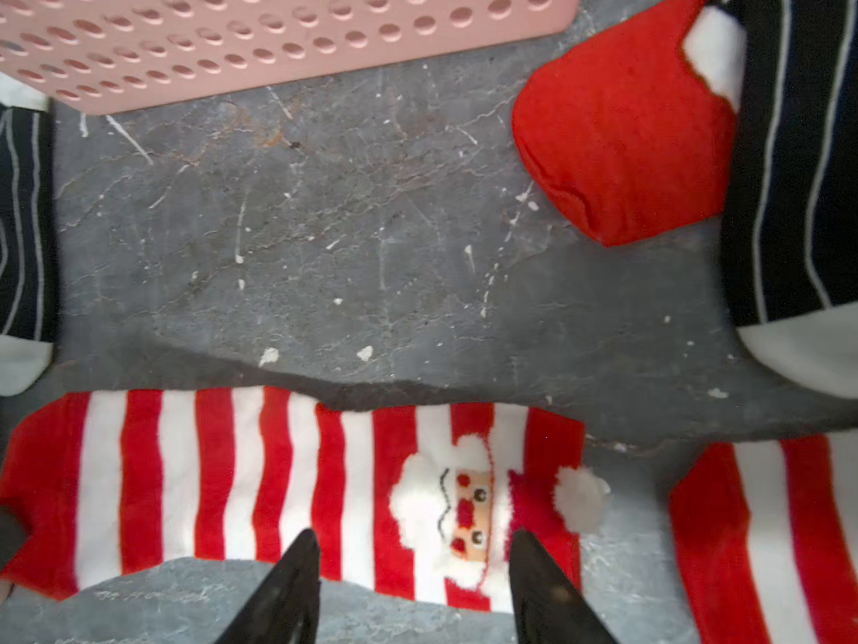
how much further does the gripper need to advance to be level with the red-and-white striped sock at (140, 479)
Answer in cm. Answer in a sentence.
The along-axis distance from the fingertips to the red-and-white striped sock at (140, 479) works out to 5.8 cm.
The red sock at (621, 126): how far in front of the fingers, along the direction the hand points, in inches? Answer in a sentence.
Along the tool axis, the red sock at (621, 126) sits beyond the tool tip by 4.1 in.
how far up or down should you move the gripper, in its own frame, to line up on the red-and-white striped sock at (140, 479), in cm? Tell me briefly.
It's 4.1 cm down.
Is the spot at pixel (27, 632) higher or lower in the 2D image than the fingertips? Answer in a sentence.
In the 2D image, the spot at pixel (27, 632) appears lower than the fingertips.
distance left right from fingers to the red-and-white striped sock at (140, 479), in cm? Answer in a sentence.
Taken left-right from the claw, the red-and-white striped sock at (140, 479) is located 12.5 cm left.
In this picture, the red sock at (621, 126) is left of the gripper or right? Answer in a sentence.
Measured against the claw, the red sock at (621, 126) lies right.
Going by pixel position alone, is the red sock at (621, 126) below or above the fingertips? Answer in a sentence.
In the photo, the red sock at (621, 126) is above the fingertips.
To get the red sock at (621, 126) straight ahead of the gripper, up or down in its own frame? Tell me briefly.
You'd move up.
